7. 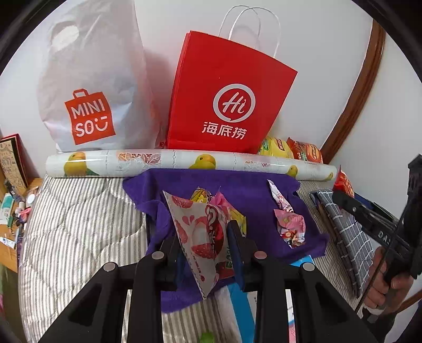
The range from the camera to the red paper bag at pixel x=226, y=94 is 26.6 centimetres.
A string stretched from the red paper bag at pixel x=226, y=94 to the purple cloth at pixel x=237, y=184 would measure 18.3 centimetres.
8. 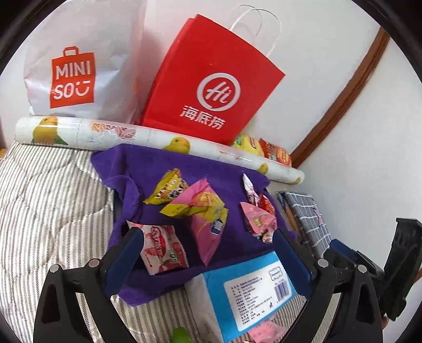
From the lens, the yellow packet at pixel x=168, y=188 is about 22.0 centimetres away.
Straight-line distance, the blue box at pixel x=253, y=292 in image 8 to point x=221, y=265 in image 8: 6.2 centimetres.
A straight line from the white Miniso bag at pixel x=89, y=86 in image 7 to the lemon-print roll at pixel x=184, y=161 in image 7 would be 21.4 centimetres long.
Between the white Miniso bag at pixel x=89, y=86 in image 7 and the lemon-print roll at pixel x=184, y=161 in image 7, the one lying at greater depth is the lemon-print roll.
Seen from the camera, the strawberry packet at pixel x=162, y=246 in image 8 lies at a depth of 18.0 centimetres.
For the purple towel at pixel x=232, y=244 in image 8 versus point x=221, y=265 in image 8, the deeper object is the purple towel at pixel x=232, y=244 in image 8.
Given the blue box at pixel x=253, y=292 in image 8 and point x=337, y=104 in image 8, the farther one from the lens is point x=337, y=104 in image 8.
